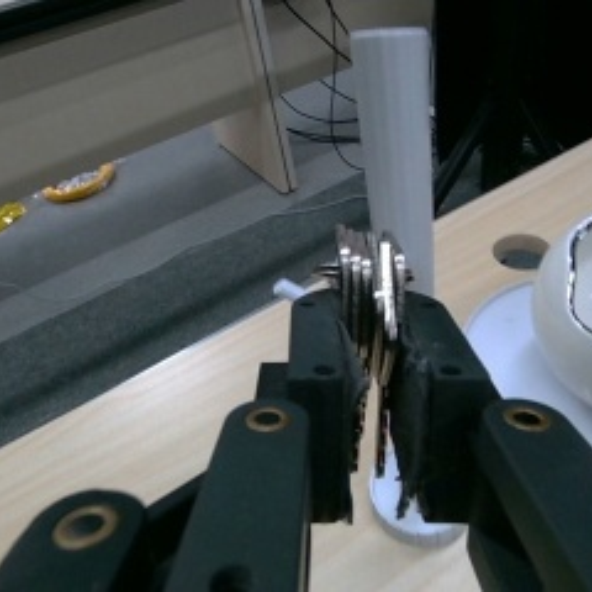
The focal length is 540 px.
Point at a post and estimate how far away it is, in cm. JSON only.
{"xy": [395, 159], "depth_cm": 18.5}
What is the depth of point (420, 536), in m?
0.289
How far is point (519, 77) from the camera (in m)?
1.308
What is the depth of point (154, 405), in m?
0.395
